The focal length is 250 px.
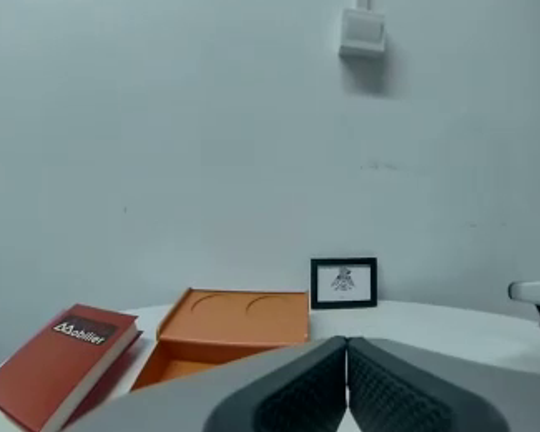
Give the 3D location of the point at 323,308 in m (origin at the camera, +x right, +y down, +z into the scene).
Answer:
(0.113, 0.209, 0.535)

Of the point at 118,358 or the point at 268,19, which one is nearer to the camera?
the point at 118,358

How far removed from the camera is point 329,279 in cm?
54.2

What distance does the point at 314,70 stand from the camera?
1.515 feet

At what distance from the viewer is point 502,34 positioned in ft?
1.18

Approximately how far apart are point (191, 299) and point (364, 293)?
36.7cm

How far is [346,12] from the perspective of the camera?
0.38m

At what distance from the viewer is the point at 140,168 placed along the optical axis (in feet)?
1.83

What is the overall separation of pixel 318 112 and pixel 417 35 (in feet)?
0.94

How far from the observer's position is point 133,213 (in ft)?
1.92

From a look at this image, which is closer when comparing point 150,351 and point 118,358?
point 118,358

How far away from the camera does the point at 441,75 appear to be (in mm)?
421

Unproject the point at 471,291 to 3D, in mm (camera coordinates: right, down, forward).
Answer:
(547, 218, 534)

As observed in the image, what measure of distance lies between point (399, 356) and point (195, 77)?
57.6cm

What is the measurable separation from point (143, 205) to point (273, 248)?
31.3 centimetres

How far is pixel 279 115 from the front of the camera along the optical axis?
19.43 inches

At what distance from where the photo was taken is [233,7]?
17.69 inches

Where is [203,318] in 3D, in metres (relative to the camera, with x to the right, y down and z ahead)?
(-0.121, 0.176, 0.430)

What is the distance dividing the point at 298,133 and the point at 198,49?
0.28m

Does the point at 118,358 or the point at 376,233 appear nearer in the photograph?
the point at 118,358

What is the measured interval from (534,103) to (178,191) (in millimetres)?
915
